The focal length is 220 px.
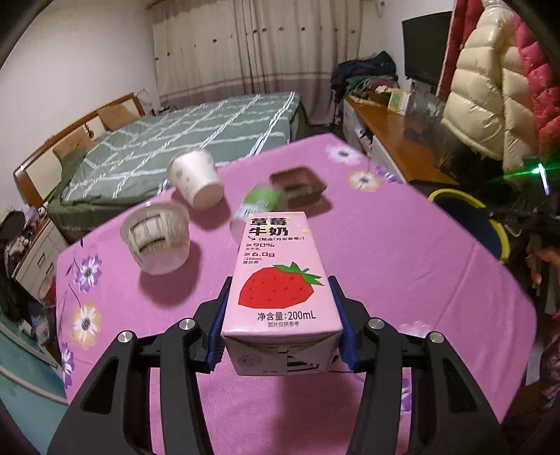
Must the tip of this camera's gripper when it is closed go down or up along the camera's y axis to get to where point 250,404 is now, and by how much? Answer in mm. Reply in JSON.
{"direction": "down", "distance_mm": 111}

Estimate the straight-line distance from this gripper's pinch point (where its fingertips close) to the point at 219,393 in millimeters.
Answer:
119

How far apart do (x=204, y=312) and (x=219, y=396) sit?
12.4 cm

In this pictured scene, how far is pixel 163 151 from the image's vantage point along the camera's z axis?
3.515 ft

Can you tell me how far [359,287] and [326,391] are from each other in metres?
0.11

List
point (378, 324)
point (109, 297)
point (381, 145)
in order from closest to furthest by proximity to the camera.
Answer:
point (378, 324), point (109, 297), point (381, 145)

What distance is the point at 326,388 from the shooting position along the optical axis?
0.467 ft

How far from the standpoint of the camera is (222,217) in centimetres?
30.4

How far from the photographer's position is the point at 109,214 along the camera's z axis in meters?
0.86

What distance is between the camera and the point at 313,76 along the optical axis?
88.65 inches

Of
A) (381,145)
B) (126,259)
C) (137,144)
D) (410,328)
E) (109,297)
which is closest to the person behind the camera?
(410,328)

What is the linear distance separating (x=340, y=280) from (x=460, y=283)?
16.0 cm

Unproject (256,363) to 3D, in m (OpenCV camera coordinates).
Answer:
(-0.010, 0.060, 0.084)

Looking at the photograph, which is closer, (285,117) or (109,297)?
(109,297)

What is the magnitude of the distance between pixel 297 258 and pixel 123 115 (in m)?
2.75

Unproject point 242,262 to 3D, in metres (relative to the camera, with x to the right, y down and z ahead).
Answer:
(-0.020, 0.017, 0.116)

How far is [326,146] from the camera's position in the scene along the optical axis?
0.41 metres

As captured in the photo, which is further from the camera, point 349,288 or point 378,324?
point 349,288

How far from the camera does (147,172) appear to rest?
35.02 inches

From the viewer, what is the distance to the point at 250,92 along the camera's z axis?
2504 millimetres

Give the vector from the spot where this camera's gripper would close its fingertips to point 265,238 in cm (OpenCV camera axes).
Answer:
(-0.8, -3.0, 0.7)

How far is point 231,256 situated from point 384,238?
0.633ft

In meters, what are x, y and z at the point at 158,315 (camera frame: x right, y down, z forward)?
(-0.133, 0.094, 0.199)

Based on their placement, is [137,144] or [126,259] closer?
[126,259]

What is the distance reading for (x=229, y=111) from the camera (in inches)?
60.66

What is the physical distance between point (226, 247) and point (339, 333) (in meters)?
0.21

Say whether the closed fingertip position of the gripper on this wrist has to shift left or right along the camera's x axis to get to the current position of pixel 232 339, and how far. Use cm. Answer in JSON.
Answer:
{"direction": "left", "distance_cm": 1.7}
